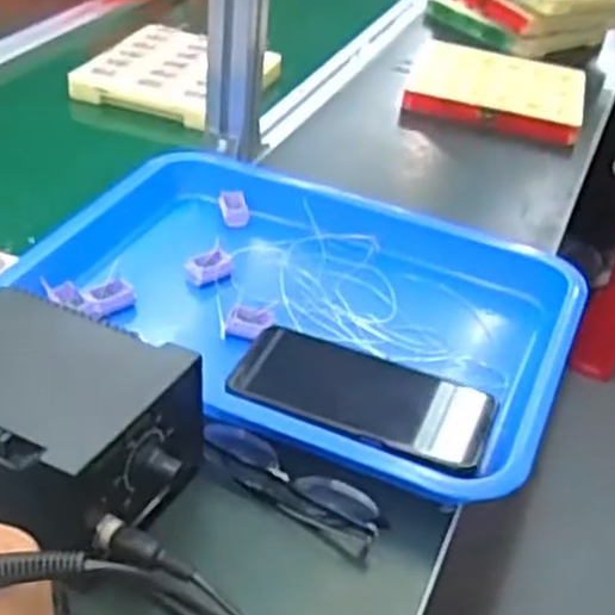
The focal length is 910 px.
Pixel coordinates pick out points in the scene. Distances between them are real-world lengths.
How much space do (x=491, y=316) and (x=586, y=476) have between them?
1.09 metres

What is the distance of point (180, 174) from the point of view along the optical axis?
784 millimetres

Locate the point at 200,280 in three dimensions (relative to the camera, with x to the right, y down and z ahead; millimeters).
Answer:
(-83, -20, 703)

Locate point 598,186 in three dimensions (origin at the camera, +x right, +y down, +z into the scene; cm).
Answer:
(57.6, -23.6, 182.0)

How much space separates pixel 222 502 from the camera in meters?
0.55

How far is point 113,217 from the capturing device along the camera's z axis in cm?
75.0

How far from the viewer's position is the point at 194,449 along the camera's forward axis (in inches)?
20.99

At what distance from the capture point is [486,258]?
30.77 inches

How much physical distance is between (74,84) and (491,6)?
0.56 meters

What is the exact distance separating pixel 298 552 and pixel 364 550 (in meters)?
0.04

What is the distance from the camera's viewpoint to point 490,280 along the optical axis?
0.76 m

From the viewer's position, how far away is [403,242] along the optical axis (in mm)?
779

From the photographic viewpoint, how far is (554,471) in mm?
1711

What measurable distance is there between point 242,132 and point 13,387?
1.401 ft

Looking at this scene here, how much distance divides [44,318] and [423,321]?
294 mm

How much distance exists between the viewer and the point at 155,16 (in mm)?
1182

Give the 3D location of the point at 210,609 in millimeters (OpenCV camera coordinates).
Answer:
(-50, 155, 452)
